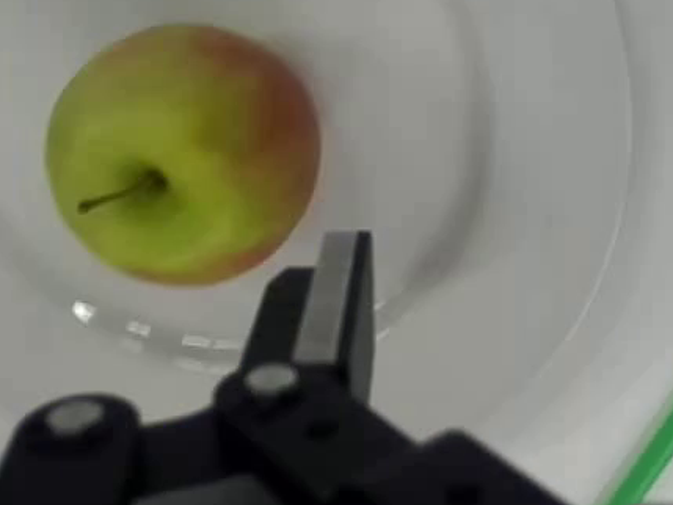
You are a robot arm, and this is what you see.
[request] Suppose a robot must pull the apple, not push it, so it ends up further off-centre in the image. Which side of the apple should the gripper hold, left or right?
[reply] left
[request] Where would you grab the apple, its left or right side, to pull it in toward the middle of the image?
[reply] right
